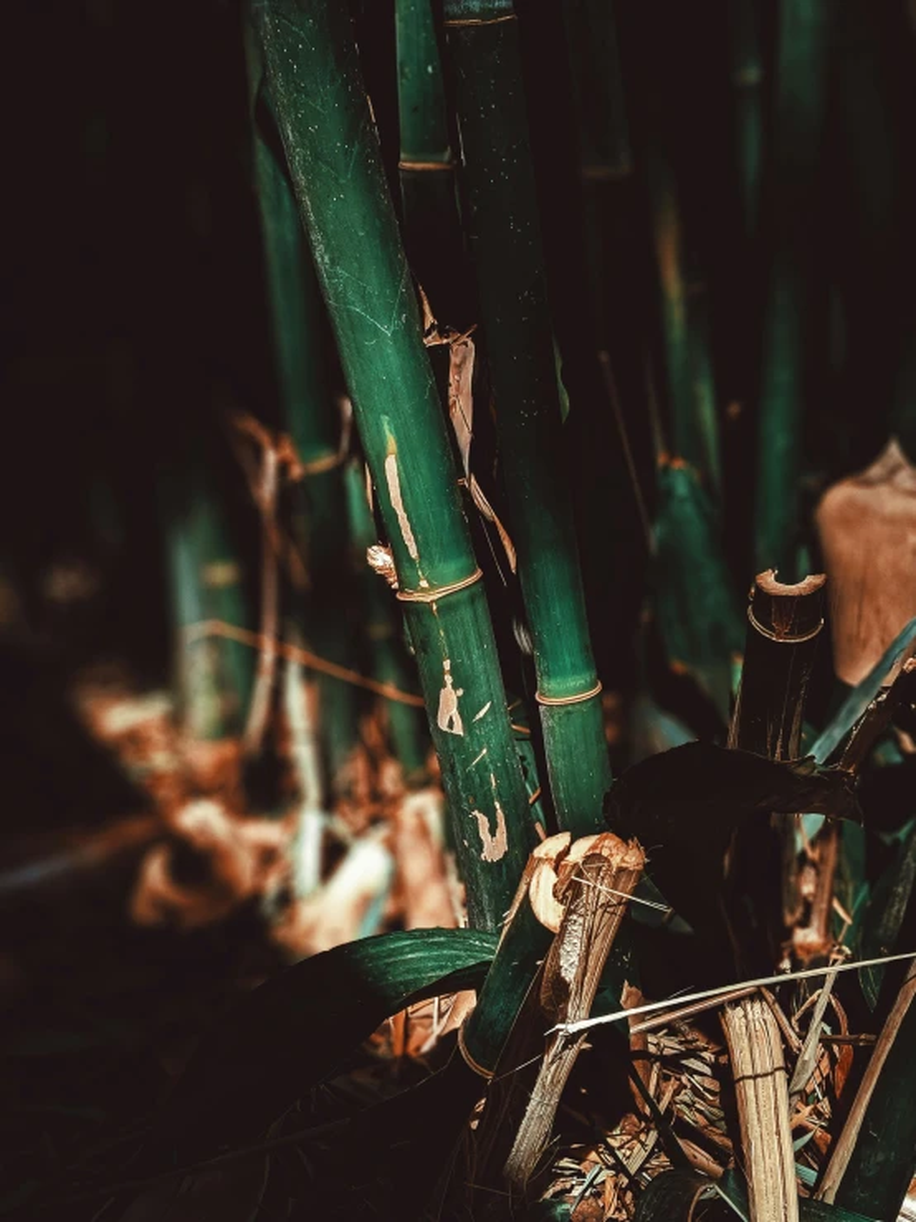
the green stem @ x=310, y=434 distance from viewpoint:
1232 mm
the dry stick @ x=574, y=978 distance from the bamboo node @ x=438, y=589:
194 mm
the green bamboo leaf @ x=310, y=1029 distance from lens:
779 mm
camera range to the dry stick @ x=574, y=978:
760 mm
